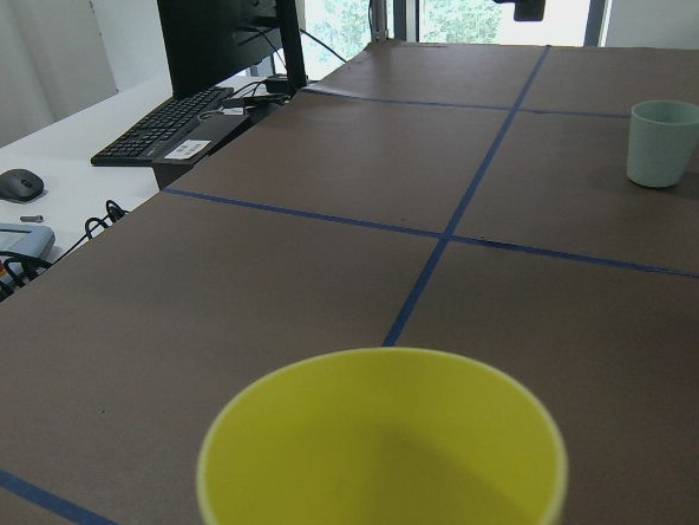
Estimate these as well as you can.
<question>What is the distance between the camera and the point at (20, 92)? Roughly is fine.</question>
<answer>roughly 81 in</answer>
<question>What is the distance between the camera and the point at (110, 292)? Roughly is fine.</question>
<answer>roughly 22 in</answer>
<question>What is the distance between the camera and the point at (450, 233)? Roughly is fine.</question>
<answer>roughly 24 in</answer>
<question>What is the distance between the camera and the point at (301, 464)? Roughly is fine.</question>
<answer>roughly 5 in</answer>
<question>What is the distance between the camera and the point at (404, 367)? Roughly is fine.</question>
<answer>roughly 5 in</answer>
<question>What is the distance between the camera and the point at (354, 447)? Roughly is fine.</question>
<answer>roughly 5 in</answer>
